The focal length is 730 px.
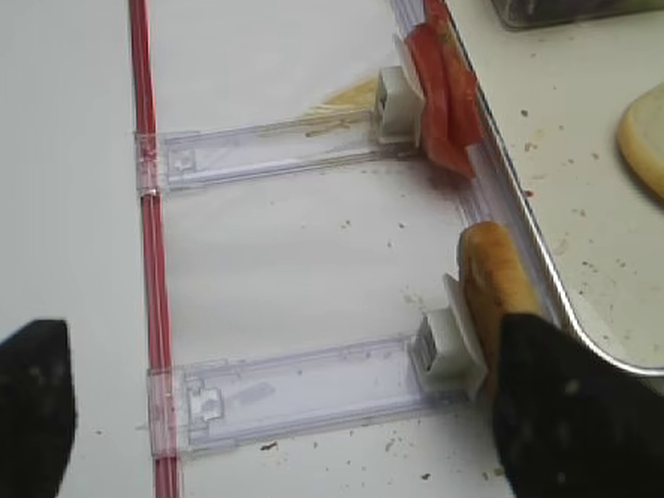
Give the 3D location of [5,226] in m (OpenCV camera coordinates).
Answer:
(-0.167, -0.011, 0.366)

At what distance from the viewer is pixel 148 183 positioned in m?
0.382

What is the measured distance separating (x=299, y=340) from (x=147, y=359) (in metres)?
0.071

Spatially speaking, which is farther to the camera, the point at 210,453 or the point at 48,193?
the point at 48,193

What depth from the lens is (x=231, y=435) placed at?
1.054 feet

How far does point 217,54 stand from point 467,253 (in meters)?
0.221

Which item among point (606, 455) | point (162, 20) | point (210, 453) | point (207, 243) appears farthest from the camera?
point (162, 20)

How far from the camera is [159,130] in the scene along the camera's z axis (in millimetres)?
401

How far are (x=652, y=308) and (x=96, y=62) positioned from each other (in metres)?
0.327

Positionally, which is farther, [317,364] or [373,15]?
[373,15]

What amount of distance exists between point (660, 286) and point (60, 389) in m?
0.319

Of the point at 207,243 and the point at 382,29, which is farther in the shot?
the point at 382,29

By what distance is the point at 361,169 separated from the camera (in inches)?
15.57

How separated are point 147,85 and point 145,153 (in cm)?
5.0

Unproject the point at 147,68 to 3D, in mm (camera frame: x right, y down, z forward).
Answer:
(-110, -107, 424)

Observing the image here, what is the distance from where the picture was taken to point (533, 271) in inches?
13.80

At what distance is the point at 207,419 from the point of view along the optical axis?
324mm

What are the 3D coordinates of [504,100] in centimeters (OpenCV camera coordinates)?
(9.7, -8.4, 41.7)

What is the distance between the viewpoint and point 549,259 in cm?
34.5

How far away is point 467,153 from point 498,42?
10.1 cm

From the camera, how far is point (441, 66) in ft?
1.152

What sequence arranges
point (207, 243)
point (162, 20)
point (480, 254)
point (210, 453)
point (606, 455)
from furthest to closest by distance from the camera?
point (162, 20) → point (207, 243) → point (210, 453) → point (480, 254) → point (606, 455)

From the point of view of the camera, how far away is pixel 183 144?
397 mm
